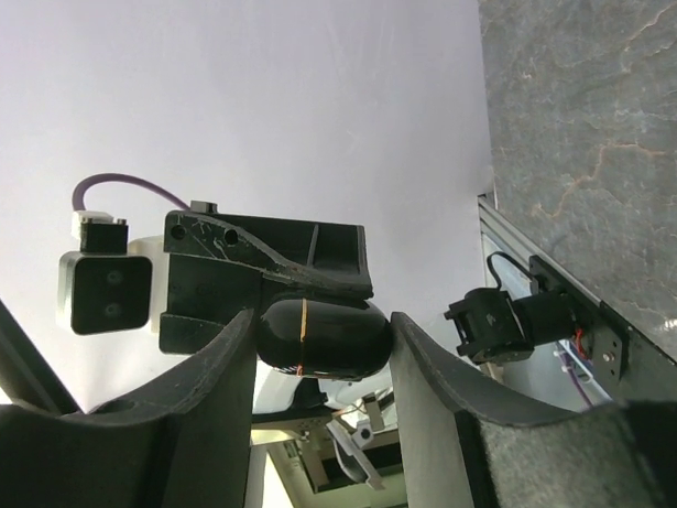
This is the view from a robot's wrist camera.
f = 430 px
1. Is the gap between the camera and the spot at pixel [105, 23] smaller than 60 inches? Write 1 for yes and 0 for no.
1
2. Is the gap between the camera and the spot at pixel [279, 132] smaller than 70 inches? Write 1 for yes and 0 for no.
1
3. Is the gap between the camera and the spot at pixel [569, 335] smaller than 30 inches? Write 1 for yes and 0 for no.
1
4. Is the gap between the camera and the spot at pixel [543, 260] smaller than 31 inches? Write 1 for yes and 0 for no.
1
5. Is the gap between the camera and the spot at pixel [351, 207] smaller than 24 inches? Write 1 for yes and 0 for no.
0
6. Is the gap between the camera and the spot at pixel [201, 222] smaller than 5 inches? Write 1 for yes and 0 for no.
0
